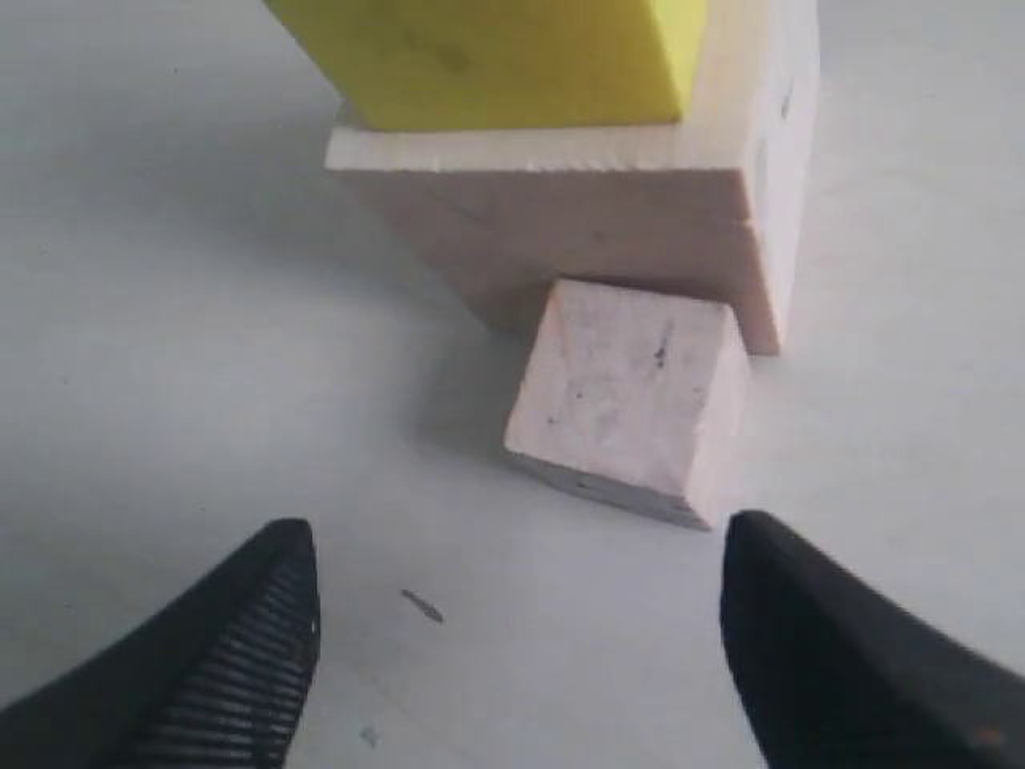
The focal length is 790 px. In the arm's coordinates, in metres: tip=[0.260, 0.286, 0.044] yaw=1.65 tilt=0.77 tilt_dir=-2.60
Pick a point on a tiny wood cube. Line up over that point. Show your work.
Tiny wood cube: at (625, 417)
Spot straight below the gripper: (629, 588)
Offset right in the picture ~ 0.010 m
Offset up in the picture ~ 0.031 m
Picture right, in the arm's axes = (cos(yaw), sin(yaw)) = (cos(1.65), sin(1.65)) = (-0.079, 0.997)
Picture up, in the arm's axes = (-sin(yaw), cos(yaw)) = (-0.997, -0.079)
Move = offset right * picture right + offset up * picture up = 0.010 * (-0.079, 0.997) + 0.031 * (-0.997, -0.079) = (-0.032, 0.008) m
New position = tip + move = (0.260, 0.286) + (-0.032, 0.008) = (0.228, 0.294) m
Distance to move = sqrt((-0.032)**2 + 0.008**2) = 0.033 m
Lined up already (within 0.02 m)? 0.033 >= 0.02, so no
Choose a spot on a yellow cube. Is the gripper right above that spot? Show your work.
Yellow cube: at (422, 64)
Spot straight below the gripper: (629, 588)
Offset right in the picture ~ -0.010 m
Offset up in the picture ~ 0.079 m
Picture right, in the arm's axes = (cos(yaw), sin(yaw)) = (cos(1.65), sin(1.65)) = (-0.079, 0.997)
Picture up, in the arm's axes = (-sin(yaw), cos(yaw)) = (-0.997, -0.079)
Move = offset right * picture right + offset up * picture up = -0.010 * (-0.079, 0.997) + 0.079 * (-0.997, -0.079) = (-0.078, -0.016) m
New position = tip + move = (0.260, 0.286) + (-0.078, -0.016) = (0.182, 0.270) m
Distance to move = sqrt((-0.078)**2 + (-0.016)**2) = 0.080 m
Lined up (within 0.02 m)? 0.080 >= 0.02, so no
